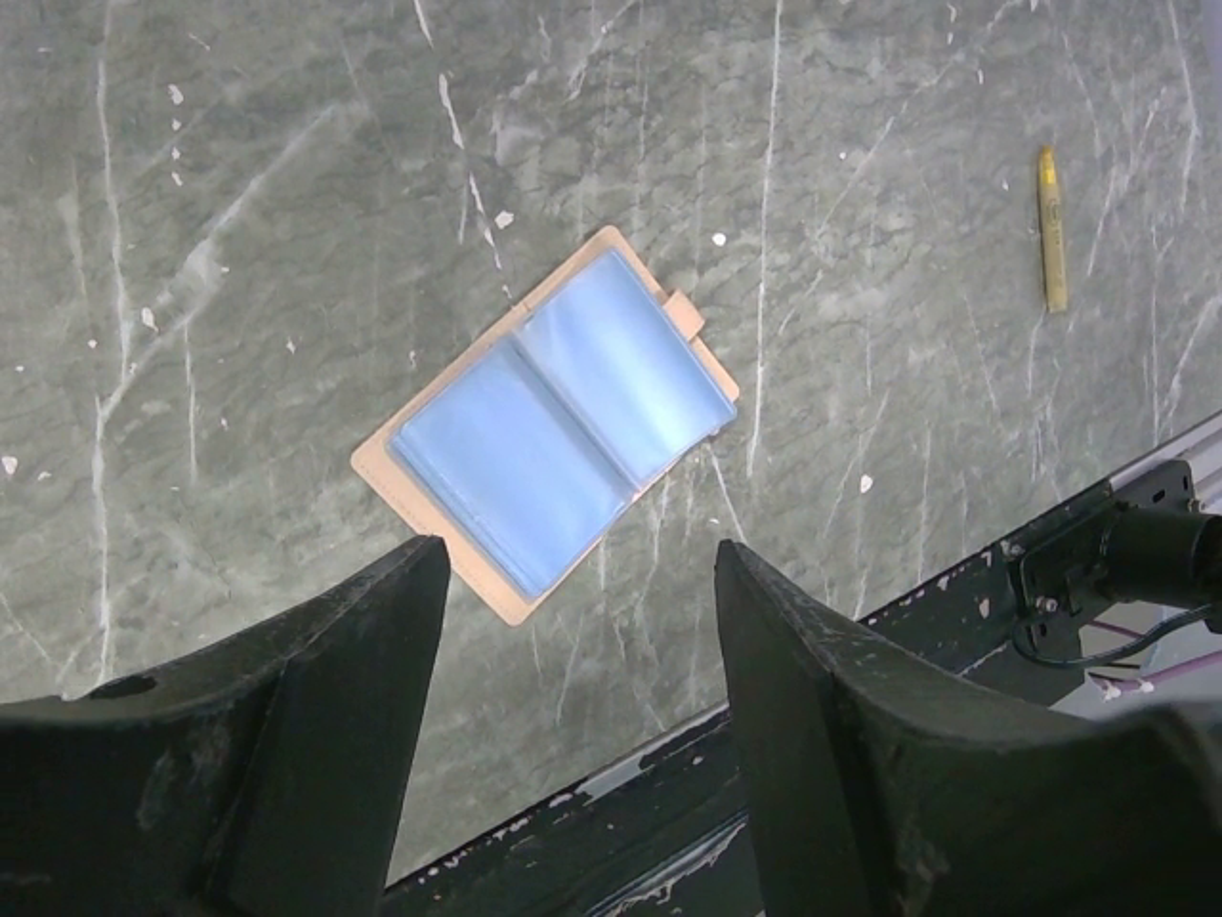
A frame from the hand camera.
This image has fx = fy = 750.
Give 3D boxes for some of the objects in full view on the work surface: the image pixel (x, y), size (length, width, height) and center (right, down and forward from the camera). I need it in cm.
- open blue notebook: [543, 442]; [12.7, 9.4, 3.0]; [-1.8, -1.5, 32.7] cm

